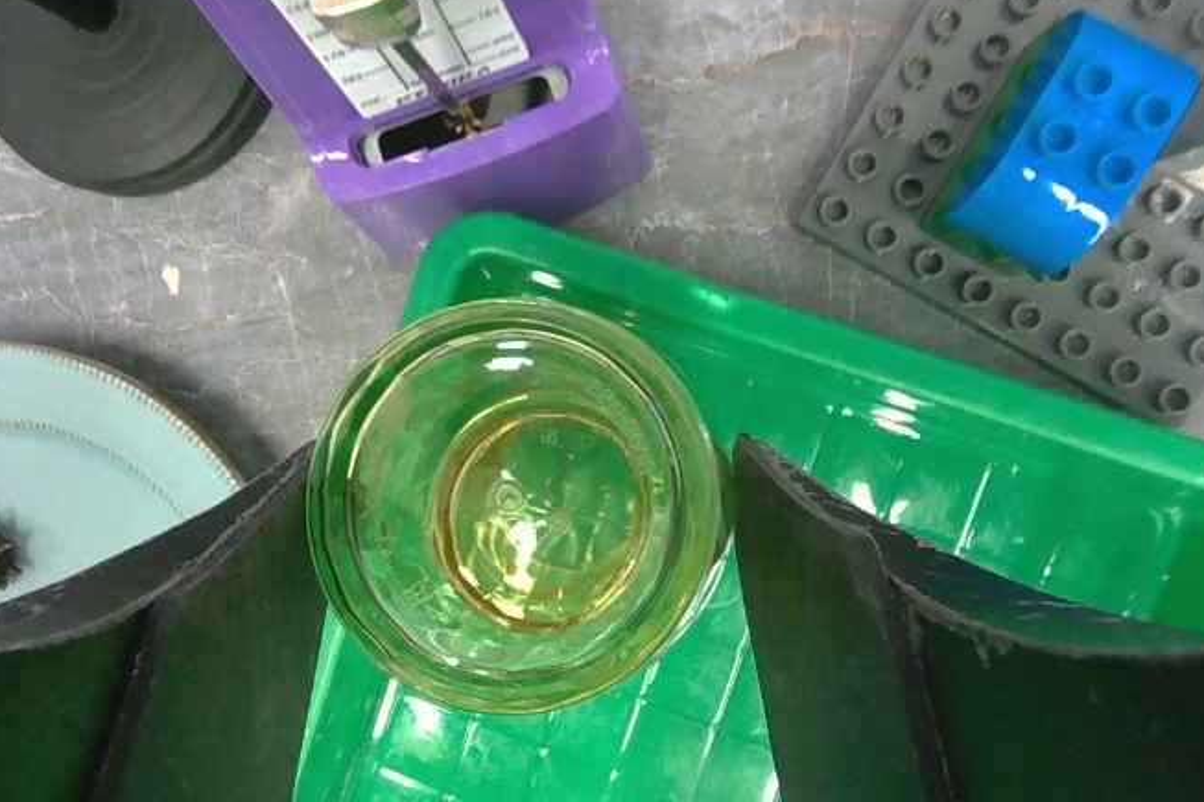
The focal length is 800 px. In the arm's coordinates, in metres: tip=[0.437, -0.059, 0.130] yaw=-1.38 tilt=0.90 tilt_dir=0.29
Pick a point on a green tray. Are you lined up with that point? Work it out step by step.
Green tray: pixel (1158, 526)
Where the gripper would land, going straight down: (537, 464)
Offset right in the image ≈ 0.177 m
Offset up in the image ≈ -0.029 m
Image right, in the arm's axes = (cos(yaw), sin(yaw)) = (cos(-1.38), sin(-1.38)) = (0.190, -0.982)
Image up, in the arm's axes = (-sin(yaw), cos(yaw)) = (0.982, 0.190)
Move = offset right × image right + offset up × image up = 0.177 × (0.190, -0.982) + (-0.029) × (0.982, 0.190) = (0.005, -0.179) m
Goal = tip + move = (0.437, -0.059) + (0.005, -0.179) = (0.442, -0.238) m
Length of the move = √(0.005² + (-0.179)²) = 0.179 m
Lined up (within 0.02 m)? 0.179 ≥ 0.02, so no
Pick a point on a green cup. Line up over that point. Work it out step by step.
Green cup: pixel (517, 515)
Where the gripper would land, going straight down: (537, 464)
Offset right in the image ≈ 0.000 m
Offset up in the image ≈ -0.006 m
Image right, in the arm's axes = (cos(yaw), sin(yaw)) = (cos(-1.38), sin(-1.38)) = (0.190, -0.982)
Image up, in the arm's axes = (-sin(yaw), cos(yaw)) = (0.982, 0.190)
Move = offset right × image right + offset up × image up = 0.000 × (0.190, -0.982) + (-0.006) × (0.982, 0.190) = (-0.006, -0.001) m
Goal = tip + move = (0.437, -0.059) + (-0.006, -0.001) = (0.431, -0.060) m
Length of the move = √((-0.006)² + (-0.001)²) = 0.006 m
Lined up before moving (within 0.02 m)? 0.006 < 0.02, so yes
